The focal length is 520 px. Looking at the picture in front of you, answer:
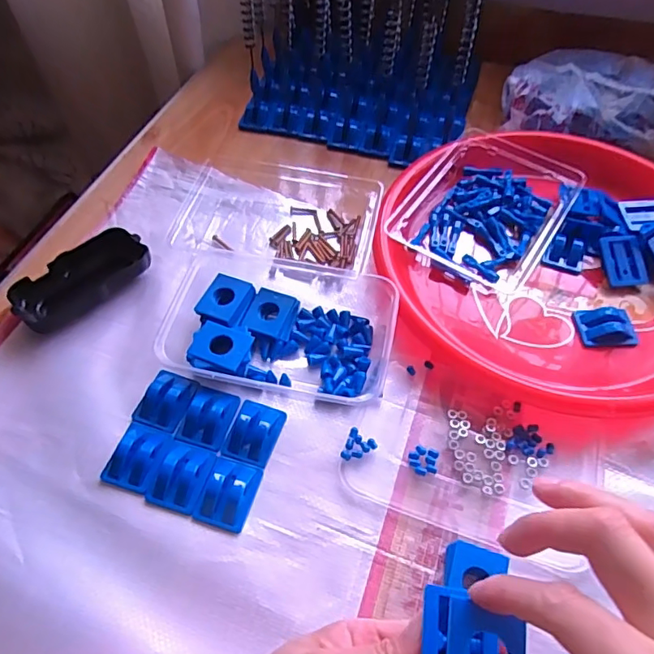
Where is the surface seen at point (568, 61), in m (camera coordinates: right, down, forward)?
(0.260, -0.286, 0.559)

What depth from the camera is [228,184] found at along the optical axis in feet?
1.718

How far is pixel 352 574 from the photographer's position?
320mm

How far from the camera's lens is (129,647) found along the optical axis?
29.6 centimetres

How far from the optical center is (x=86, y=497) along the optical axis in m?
0.343

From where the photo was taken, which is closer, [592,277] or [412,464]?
[412,464]

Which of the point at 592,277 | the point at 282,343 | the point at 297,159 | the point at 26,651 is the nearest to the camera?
the point at 26,651

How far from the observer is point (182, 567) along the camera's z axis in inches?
12.59

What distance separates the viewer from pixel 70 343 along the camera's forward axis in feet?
1.375

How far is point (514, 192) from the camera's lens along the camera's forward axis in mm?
489

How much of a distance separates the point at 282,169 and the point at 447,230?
0.193 metres

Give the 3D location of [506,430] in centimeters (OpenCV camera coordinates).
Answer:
(12.7, 7.3, 36.8)

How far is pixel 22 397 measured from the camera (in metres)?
0.391

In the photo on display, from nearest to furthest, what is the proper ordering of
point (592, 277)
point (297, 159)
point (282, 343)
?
point (282, 343)
point (592, 277)
point (297, 159)

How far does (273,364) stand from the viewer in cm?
40.5

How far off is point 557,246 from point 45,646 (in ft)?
1.554

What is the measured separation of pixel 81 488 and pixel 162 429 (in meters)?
0.063

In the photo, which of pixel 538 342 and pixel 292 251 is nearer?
pixel 538 342

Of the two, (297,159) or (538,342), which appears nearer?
(538,342)

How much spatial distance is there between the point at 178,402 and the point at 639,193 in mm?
460

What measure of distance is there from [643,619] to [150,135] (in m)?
0.598

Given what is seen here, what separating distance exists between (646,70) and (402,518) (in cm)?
52.3

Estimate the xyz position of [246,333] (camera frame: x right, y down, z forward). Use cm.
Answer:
(-6.2, 0.5, 39.9)
